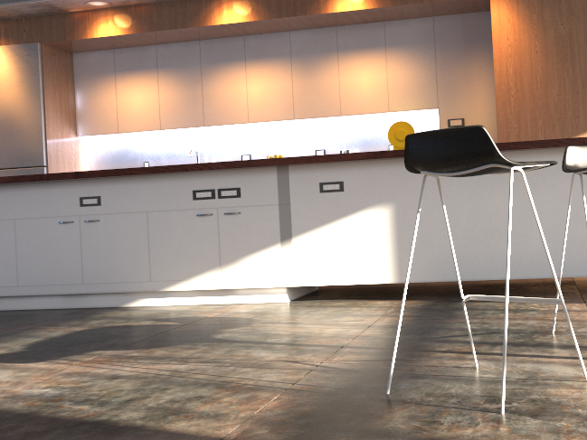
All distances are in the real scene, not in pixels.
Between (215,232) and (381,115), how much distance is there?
3.15 metres

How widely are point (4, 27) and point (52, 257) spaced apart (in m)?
3.58

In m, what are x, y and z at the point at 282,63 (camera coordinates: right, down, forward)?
(-0.11, -1.58, 8.11)

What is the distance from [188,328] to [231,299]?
3.69ft

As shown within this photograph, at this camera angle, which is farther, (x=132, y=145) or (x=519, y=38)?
(x=132, y=145)

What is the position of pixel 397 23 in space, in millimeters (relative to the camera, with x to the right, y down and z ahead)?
(1016, -1933, 7761)

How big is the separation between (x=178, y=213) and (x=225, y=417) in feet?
10.8

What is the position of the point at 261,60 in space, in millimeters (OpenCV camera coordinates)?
(-319, -1628, 8177)

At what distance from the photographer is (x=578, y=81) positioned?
22.1 feet

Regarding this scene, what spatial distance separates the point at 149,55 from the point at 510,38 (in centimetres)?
378

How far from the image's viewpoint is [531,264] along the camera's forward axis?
4890 mm

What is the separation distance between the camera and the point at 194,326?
14.7 ft

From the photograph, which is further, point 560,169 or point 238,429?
point 560,169

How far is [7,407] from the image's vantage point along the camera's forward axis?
2.77 m

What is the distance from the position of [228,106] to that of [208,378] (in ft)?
18.3

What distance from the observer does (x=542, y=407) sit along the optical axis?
2244mm

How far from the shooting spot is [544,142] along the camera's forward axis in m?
4.73

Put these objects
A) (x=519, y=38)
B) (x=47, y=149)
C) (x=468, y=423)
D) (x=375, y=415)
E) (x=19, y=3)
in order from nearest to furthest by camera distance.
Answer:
1. (x=468, y=423)
2. (x=375, y=415)
3. (x=519, y=38)
4. (x=19, y=3)
5. (x=47, y=149)

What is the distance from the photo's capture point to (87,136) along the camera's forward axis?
886 centimetres

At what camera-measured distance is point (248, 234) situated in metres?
5.43

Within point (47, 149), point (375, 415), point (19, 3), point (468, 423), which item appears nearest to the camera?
point (468, 423)

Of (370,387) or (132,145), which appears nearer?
(370,387)

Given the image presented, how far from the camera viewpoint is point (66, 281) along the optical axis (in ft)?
19.1
